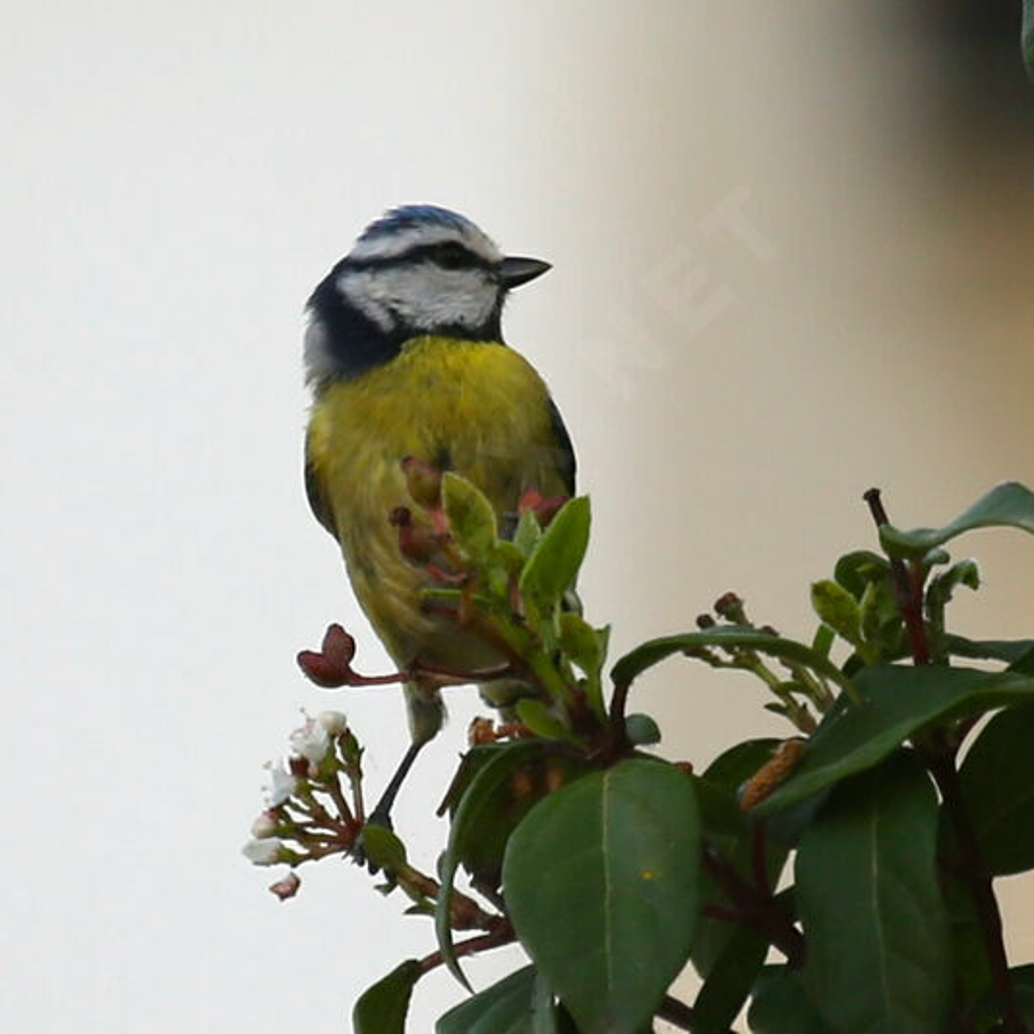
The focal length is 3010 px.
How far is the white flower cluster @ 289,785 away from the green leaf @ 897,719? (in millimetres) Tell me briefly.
~97mm
